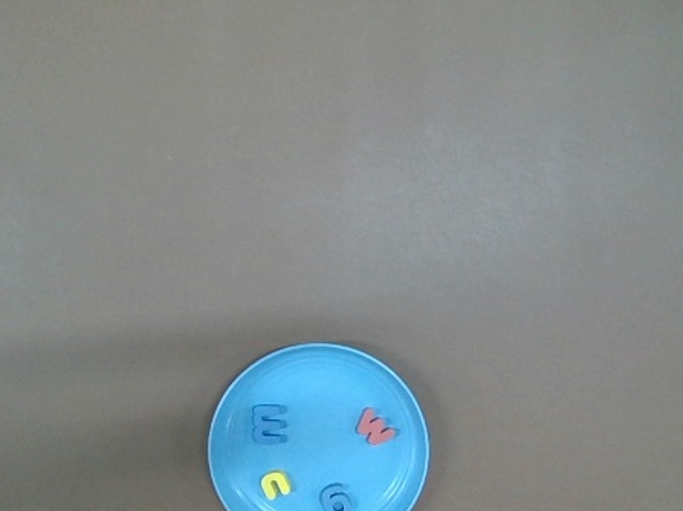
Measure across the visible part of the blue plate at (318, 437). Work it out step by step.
Physical size ≈ 19.7 cm
Opposite edges: (221, 401), (416, 498)
Size in pixels = sqrt((416 - 221)^2 + (498 - 401)^2) = 218 px
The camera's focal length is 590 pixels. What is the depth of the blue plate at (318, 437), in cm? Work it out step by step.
Distance = focal length * physical size / size in pixels = 590 * 19.7 / 218 = 53.3 cm
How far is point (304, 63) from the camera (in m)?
0.52
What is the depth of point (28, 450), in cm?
54.8
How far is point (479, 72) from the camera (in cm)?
52.3
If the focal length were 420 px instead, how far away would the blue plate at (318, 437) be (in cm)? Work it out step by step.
Distance = focal length * physical size / size in pixels = 420 * 19.7 / 218 = 38.0 cm
